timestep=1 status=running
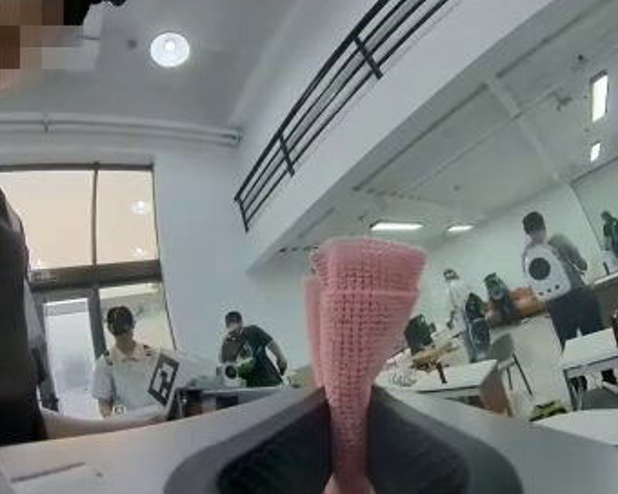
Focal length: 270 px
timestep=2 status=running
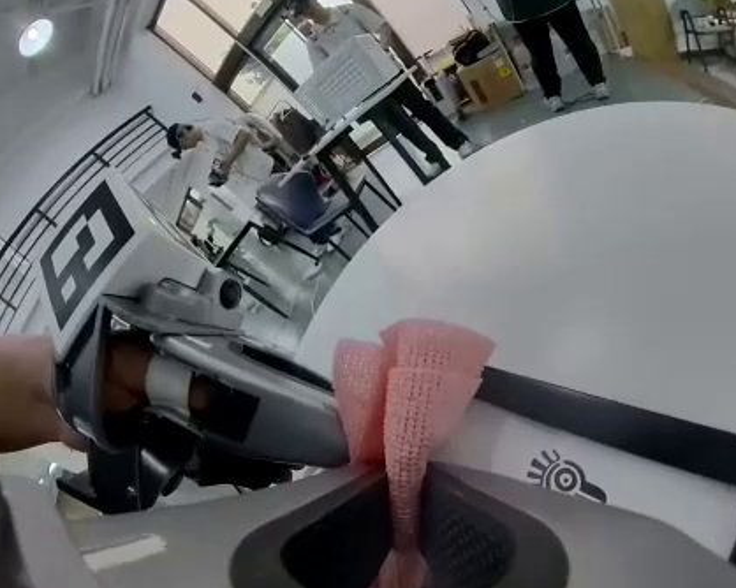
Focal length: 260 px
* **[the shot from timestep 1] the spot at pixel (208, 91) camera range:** 4.5 meters
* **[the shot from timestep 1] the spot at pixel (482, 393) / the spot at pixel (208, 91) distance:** 5.7 meters
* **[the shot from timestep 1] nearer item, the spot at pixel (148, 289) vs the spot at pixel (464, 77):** The spot at pixel (464, 77)
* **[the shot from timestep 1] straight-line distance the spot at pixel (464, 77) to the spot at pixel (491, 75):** 0.4 meters
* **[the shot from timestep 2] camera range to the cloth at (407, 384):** 0.1 meters
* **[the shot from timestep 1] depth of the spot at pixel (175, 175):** 4.4 meters
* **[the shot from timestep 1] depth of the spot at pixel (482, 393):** 1.5 meters
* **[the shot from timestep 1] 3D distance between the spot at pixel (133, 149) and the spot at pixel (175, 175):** 0.8 meters
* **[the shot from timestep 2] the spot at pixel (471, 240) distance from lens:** 0.2 meters
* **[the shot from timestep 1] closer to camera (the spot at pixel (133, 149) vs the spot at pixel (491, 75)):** The spot at pixel (491, 75)
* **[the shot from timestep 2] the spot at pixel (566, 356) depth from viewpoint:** 0.1 meters
